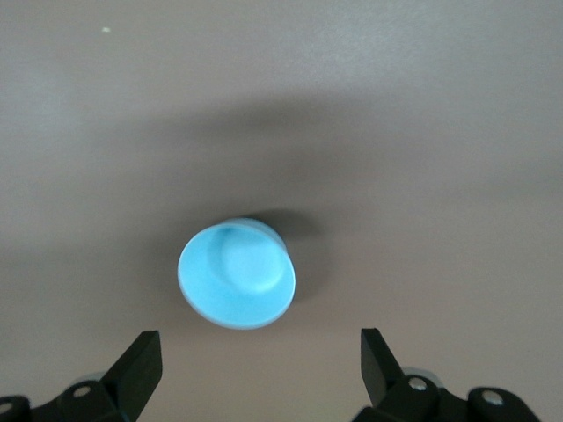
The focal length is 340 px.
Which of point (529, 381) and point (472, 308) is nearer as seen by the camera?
point (472, 308)

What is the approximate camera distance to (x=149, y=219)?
0.389 m

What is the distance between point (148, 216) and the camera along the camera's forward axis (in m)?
0.388

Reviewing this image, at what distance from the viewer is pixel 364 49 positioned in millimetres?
301

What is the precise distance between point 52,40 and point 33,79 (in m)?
0.047

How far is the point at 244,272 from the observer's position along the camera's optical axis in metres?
0.396

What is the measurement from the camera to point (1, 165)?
387 millimetres

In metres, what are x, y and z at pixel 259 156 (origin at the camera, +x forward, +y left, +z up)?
(0.348, 0.025, 0.057)

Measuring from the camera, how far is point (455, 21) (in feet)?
0.938

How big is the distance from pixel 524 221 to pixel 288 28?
0.297 meters

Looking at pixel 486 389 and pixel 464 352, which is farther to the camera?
pixel 464 352

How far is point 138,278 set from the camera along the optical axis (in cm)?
42.1

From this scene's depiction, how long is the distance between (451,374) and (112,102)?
1.644 ft

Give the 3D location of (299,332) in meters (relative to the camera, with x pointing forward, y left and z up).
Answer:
(0.423, -0.020, -0.150)

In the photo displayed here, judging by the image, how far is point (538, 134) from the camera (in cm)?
31.0

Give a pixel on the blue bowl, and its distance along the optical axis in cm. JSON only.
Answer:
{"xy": [237, 274], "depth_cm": 39.7}

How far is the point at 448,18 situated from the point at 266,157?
200 millimetres

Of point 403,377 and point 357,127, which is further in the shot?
point 357,127
